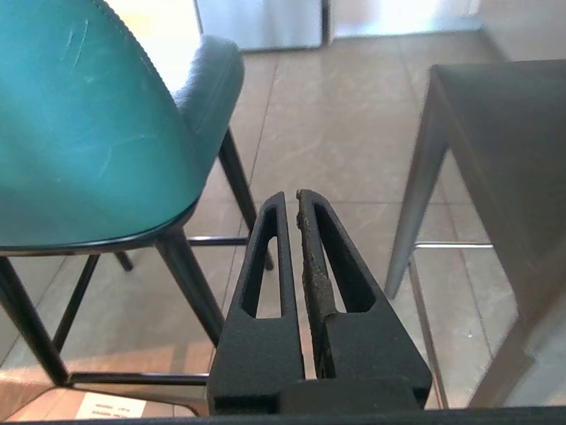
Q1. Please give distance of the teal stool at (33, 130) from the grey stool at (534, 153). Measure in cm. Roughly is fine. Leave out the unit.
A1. 45

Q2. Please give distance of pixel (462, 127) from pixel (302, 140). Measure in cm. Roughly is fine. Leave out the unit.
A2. 102

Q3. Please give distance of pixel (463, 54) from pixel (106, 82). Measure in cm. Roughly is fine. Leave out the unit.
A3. 194

